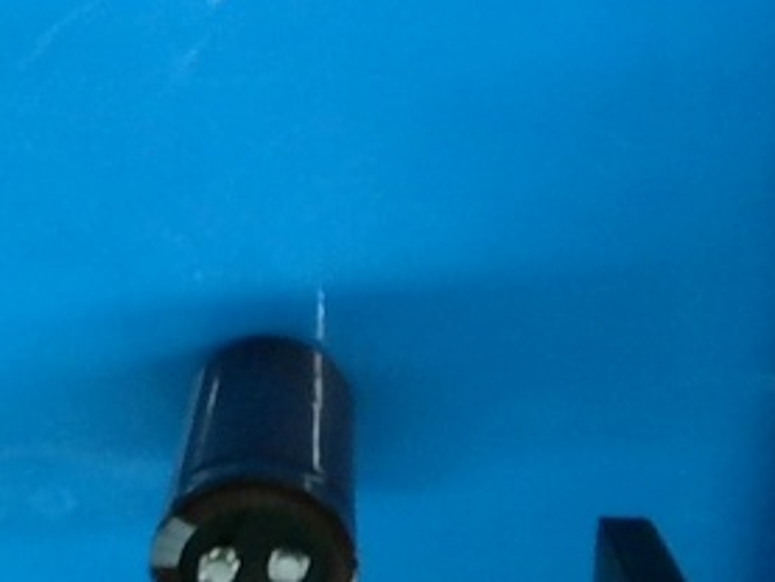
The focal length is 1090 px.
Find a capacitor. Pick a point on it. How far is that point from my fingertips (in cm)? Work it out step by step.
Where the fingertips would meet: pixel (276, 578), depth ≈ 16.4 cm
Capacitor: pixel (258, 493), depth ≈ 14.8 cm
Ahead = object depth - fingertip depth = 14.8 - 16.4 = -1.6 cm
Right of the fingertips ≈ -0.1 cm
Down from the fingertips ≈ -1.8 cm
Distance = sqrt(ahead^2 + right^2 + down^2) = sqrt((-1.6)^2 + (-0.1)^2 + (-1.8)^2) = 2.4 cm
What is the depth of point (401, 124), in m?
0.18
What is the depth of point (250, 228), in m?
0.19
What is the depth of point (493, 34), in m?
0.18
